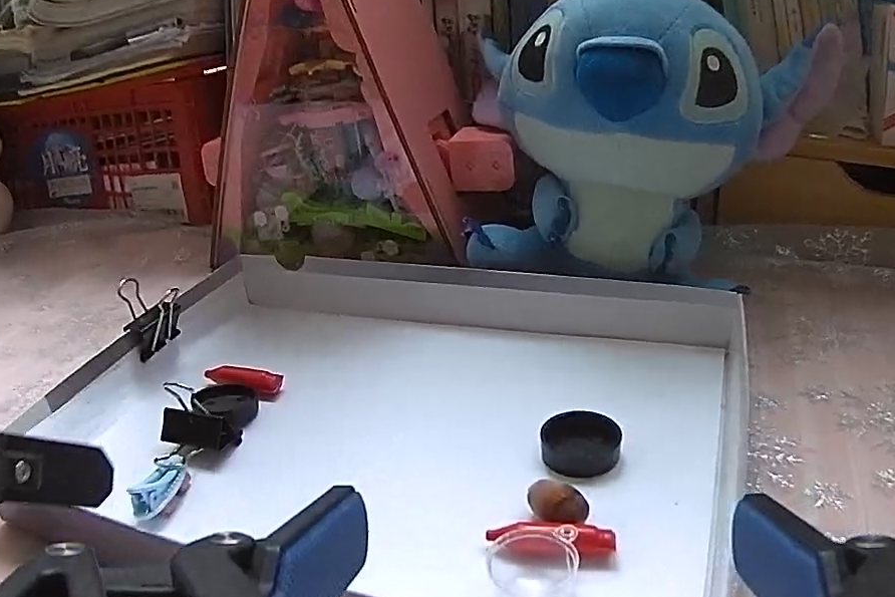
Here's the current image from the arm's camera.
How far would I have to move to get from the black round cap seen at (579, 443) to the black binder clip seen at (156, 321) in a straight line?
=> 236 mm
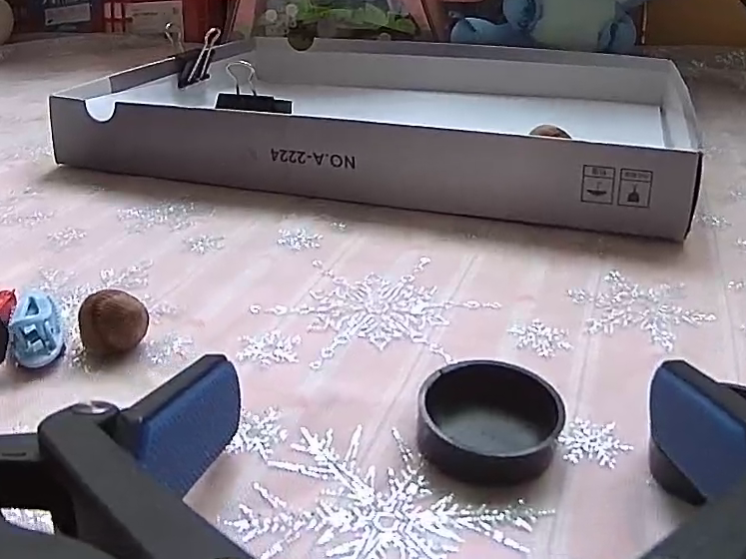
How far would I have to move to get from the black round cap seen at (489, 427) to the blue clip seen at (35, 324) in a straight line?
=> 127 mm
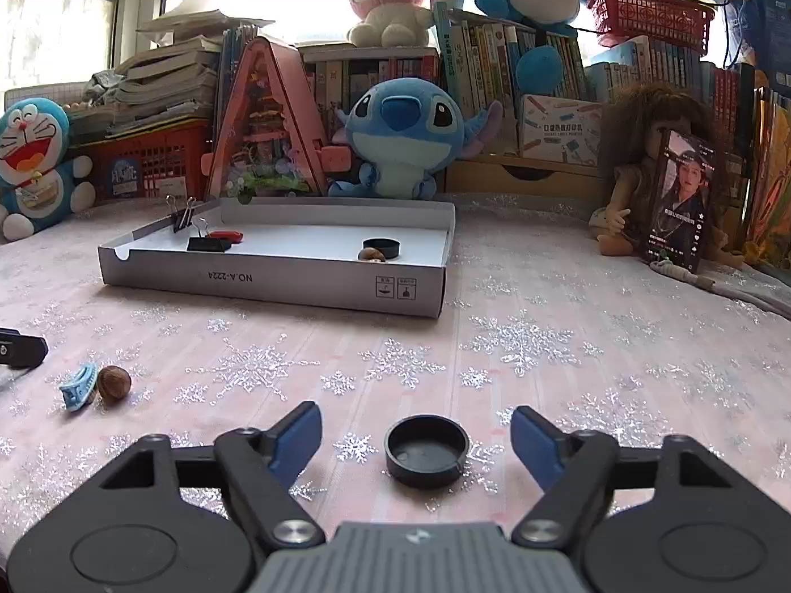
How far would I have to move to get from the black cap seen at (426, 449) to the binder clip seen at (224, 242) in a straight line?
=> 316 mm
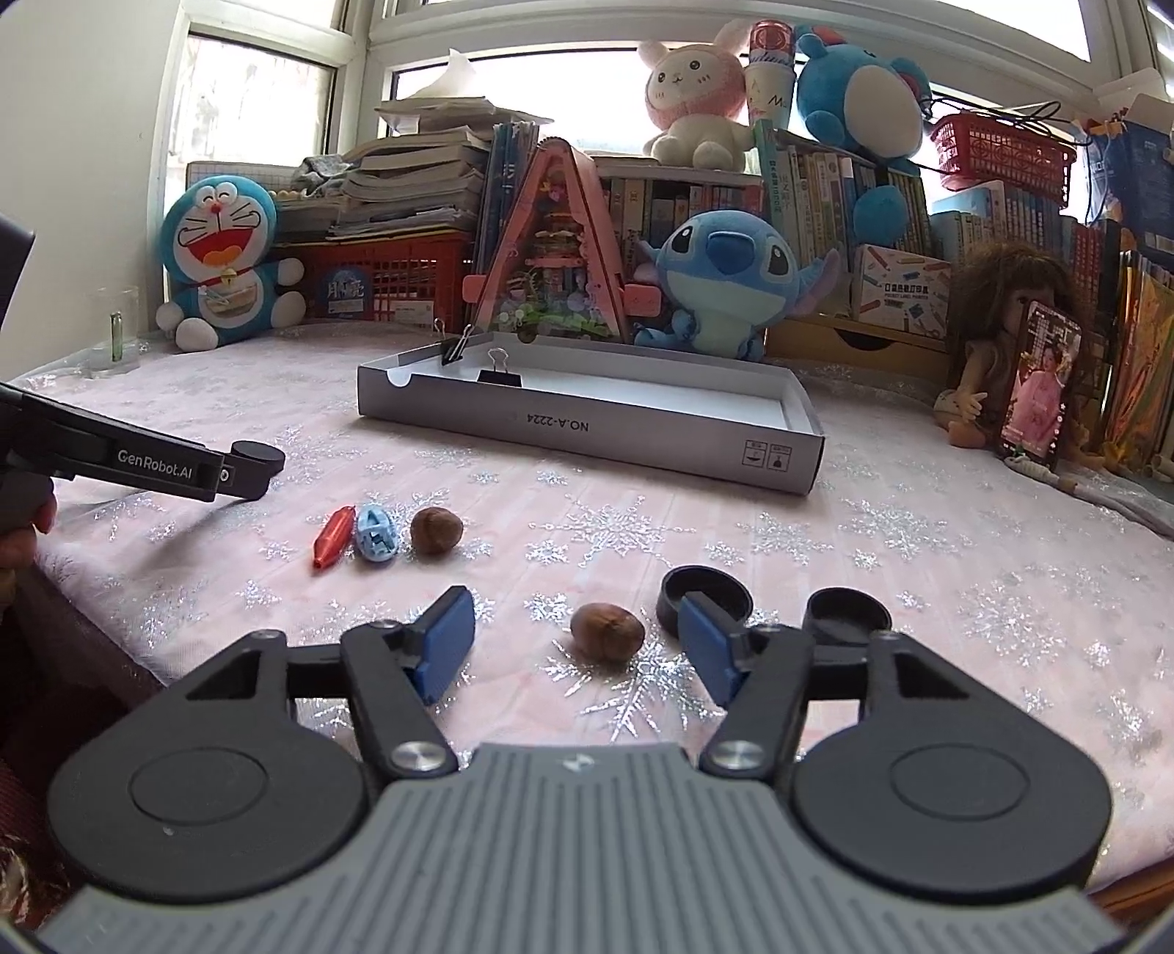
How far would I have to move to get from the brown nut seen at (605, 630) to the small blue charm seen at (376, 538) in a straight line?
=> 98 mm
